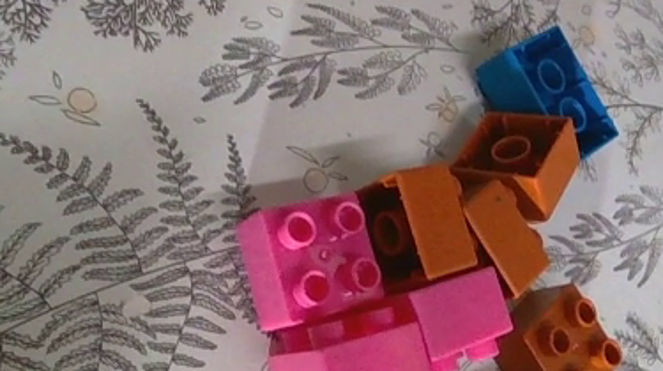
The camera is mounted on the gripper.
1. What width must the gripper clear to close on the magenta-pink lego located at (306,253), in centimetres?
~3.5 centimetres
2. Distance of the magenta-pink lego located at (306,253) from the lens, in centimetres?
~18.6 centimetres
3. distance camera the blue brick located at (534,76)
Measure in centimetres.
~24.7 centimetres
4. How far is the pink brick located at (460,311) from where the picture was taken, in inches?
~7.5 inches
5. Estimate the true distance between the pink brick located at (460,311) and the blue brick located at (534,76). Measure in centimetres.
~10.1 centimetres
